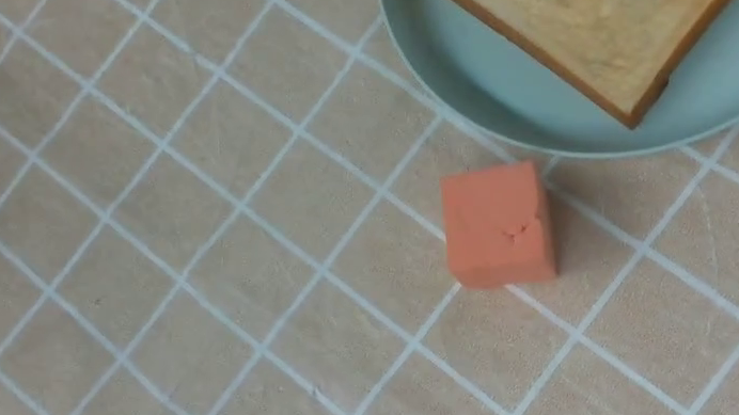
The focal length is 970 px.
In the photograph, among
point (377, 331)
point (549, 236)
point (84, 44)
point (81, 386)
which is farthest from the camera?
point (84, 44)

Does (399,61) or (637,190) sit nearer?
(637,190)

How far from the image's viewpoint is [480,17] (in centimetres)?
38.8

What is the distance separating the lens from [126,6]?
1.482 ft

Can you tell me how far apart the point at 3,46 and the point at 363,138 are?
186 millimetres

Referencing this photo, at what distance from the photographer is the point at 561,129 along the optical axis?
36.8cm

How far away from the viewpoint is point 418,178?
1.258ft

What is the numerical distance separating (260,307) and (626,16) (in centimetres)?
17.9

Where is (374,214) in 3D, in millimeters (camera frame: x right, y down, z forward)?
(2, 3, 385)

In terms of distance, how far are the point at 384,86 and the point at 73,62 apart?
5.88 inches

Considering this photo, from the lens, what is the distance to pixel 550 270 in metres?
0.34

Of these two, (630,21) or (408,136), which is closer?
(630,21)

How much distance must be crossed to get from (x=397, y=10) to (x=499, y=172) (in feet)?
0.30

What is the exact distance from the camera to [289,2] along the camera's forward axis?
1.396ft

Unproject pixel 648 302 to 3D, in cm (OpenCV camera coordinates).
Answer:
(10.0, 3.4, 34.2)

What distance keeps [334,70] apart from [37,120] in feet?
0.46

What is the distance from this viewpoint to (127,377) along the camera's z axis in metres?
0.40

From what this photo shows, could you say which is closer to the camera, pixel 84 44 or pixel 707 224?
pixel 707 224

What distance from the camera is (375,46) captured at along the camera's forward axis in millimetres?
406

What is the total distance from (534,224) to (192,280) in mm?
150

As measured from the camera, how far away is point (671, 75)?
1.188 feet

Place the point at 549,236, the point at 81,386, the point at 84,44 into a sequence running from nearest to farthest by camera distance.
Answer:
the point at 549,236 < the point at 81,386 < the point at 84,44

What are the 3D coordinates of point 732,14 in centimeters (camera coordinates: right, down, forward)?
(13.5, -7.2, 36.1)
